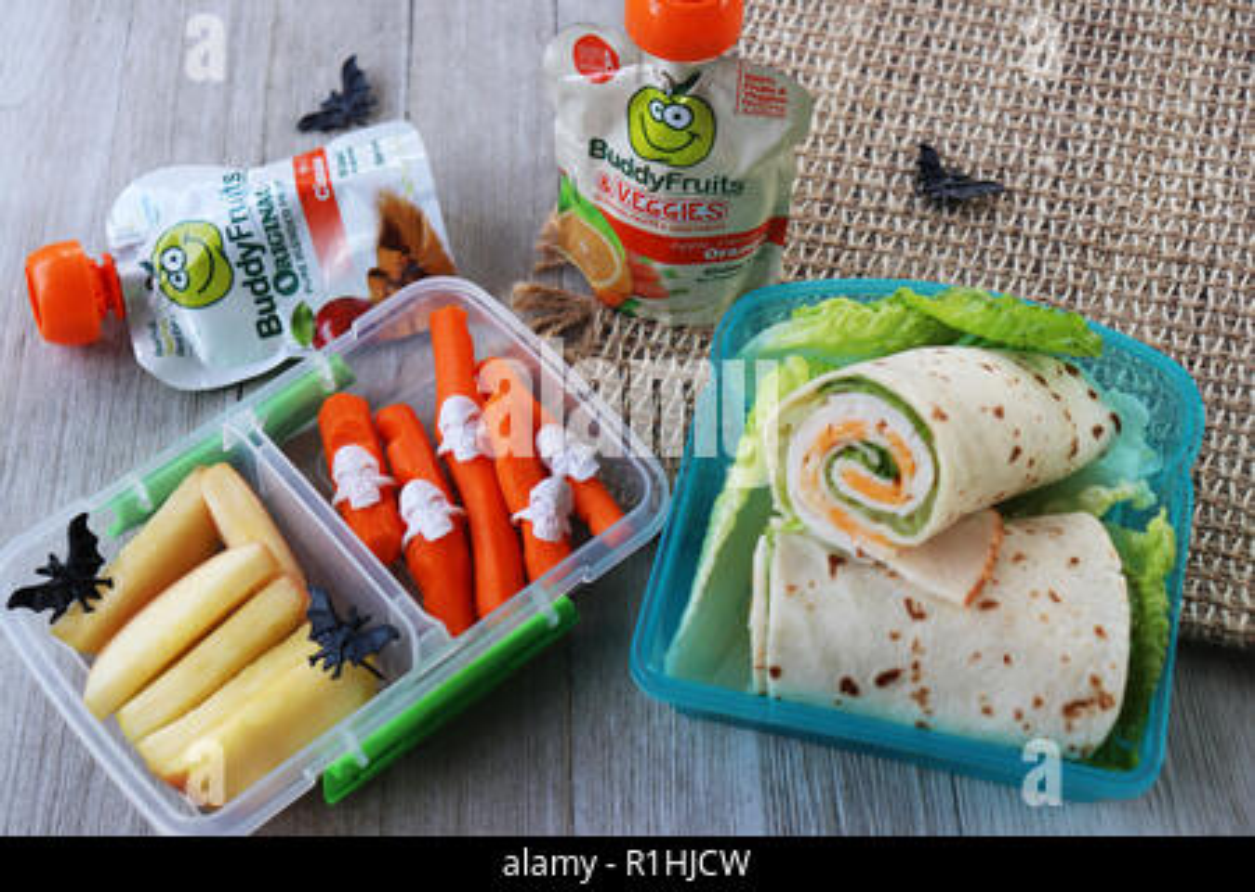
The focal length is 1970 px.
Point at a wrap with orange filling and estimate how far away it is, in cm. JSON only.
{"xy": [930, 455], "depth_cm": 51.5}
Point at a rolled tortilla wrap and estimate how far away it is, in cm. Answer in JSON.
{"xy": [955, 648], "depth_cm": 52.0}
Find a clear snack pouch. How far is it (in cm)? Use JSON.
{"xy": [249, 257], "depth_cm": 62.9}
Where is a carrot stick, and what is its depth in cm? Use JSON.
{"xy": [472, 466], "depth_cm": 59.7}
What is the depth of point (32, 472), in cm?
61.8
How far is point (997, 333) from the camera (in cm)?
55.3
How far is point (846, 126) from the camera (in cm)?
68.0
